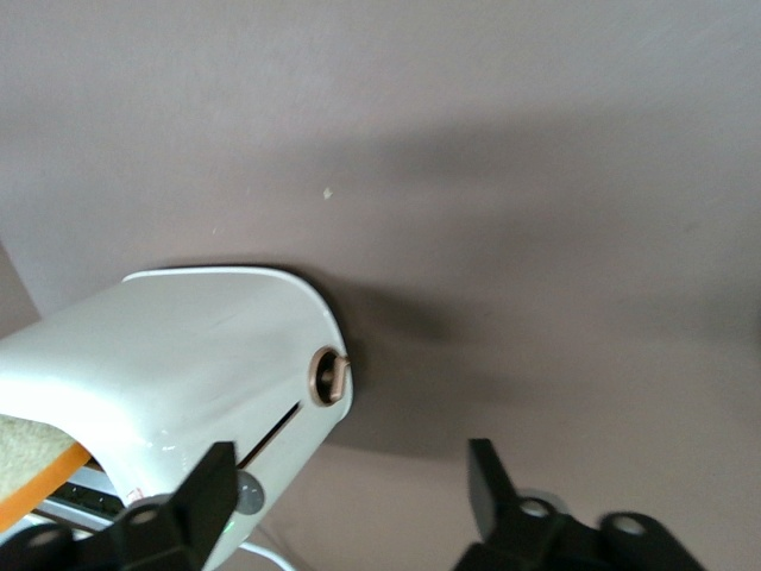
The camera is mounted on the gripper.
- the grey button at pixel column 247, row 491 side-to-side offset relative to the gripper (m; count right as positive): -0.055
- the copper-ringed dial at pixel column 327, row 378 approach-axis distance ahead of gripper (m): 0.145
- lateral correction for the copper-ringed dial at pixel column 327, row 378: left
- fingers-to-grey button at pixel column 247, row 491 vertical offset, gripper frame (m; positive means up): -0.050
- jaw tips to the grey button at pixel column 247, row 491 forward along the gripper's axis (m): 0.051
